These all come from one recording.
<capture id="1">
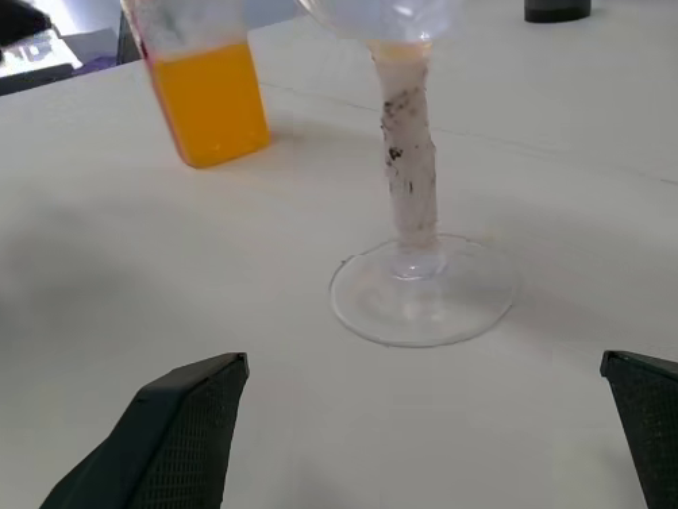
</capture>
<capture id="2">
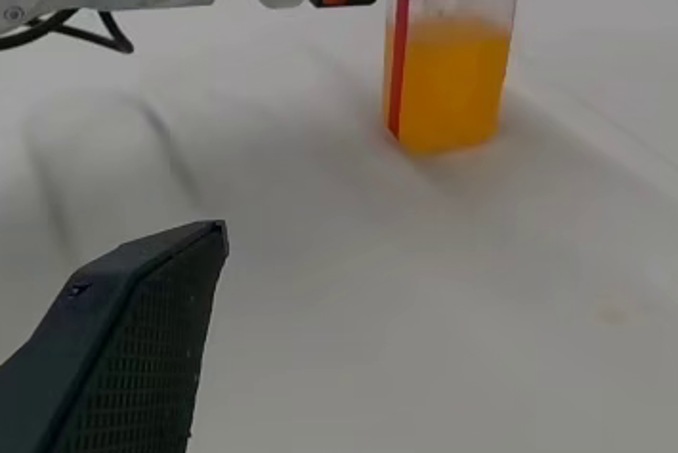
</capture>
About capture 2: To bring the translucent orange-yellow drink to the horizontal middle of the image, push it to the left.
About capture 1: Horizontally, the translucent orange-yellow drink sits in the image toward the left.
